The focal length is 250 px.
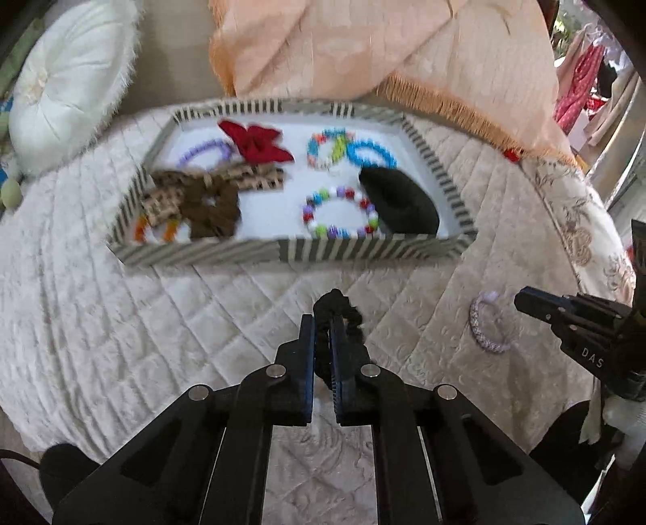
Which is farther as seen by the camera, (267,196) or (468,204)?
(468,204)

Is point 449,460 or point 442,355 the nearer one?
point 449,460

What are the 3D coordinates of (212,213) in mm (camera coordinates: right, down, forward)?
(-86, -41, 184)

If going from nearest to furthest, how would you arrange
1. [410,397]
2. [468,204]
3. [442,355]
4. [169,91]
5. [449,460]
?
[449,460]
[410,397]
[442,355]
[468,204]
[169,91]

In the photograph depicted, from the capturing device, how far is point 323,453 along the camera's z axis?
128mm

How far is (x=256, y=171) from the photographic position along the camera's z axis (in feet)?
0.725

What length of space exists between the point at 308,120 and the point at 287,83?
121 mm

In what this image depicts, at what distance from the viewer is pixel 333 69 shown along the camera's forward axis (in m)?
0.317

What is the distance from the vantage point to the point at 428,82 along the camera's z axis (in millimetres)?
320

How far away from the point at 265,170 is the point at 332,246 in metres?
0.111

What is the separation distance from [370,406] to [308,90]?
438mm

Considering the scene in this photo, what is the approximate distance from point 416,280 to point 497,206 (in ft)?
0.719

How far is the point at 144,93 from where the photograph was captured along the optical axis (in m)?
0.331

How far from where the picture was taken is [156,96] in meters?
0.348

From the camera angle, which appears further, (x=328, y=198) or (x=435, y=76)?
(x=435, y=76)

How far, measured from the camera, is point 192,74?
1.082 feet

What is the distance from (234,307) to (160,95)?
0.500m

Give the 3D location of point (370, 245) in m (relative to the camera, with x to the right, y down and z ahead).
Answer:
(0.039, -0.015, 0.187)

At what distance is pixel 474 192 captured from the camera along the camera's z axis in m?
0.295

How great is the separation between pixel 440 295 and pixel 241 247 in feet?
0.559

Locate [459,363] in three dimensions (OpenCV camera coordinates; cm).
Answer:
(11.4, 8.1, 16.9)

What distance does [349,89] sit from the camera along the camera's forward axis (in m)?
0.345

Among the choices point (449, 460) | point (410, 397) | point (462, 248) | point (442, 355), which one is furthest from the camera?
point (462, 248)
